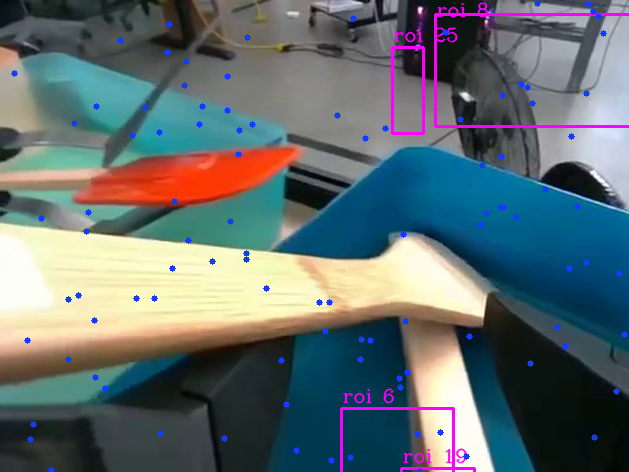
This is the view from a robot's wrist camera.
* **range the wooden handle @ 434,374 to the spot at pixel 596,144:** 233.2cm.
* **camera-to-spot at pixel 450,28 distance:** 241.4cm.
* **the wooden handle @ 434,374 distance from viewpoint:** 13.8cm.
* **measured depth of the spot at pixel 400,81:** 264.5cm.
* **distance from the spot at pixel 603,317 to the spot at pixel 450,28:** 262.0cm.
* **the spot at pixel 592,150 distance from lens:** 193.8cm.
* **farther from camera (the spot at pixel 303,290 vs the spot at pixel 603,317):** The spot at pixel 603,317.
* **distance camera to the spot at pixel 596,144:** 196.6cm.
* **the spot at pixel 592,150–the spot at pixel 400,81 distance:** 121.1cm.
